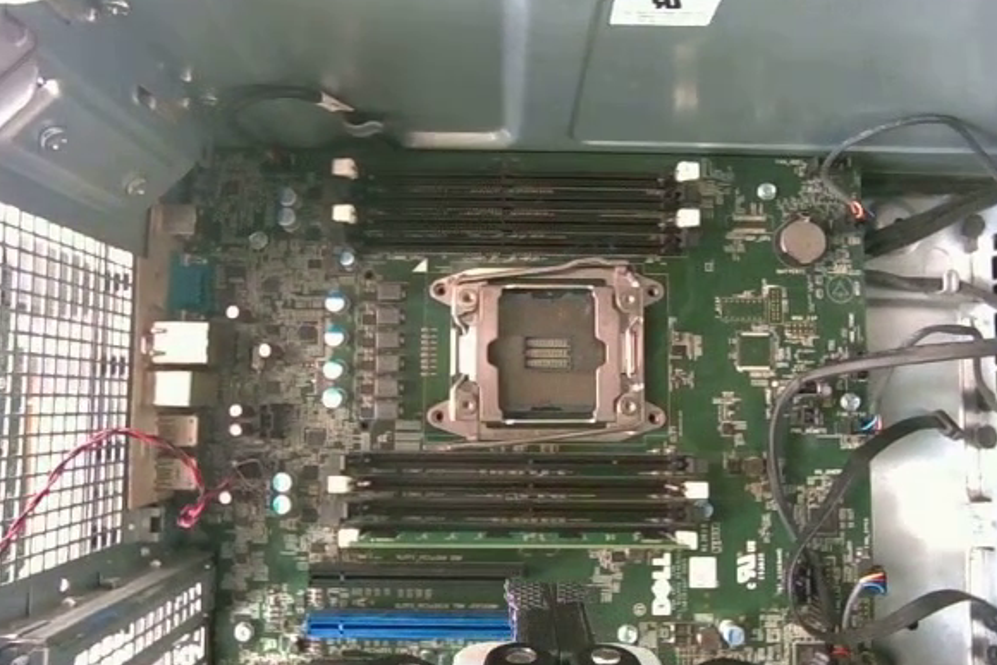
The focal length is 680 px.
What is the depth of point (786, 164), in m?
0.31
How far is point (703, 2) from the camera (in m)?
0.20
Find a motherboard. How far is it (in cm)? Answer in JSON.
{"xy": [501, 370], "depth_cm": 29.7}
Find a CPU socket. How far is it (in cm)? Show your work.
Location: (545, 353)
Endpoints: (452, 351), (642, 349)
Span in the image = √((642 − 452)² + (351 − 349)²) = 190 px
Actual span ≈ 8.3 cm
Distance from the camera = focal length × actual span / span in the image = 680 × 8.3 / 190 = 29.7 cm
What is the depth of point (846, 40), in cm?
21.4
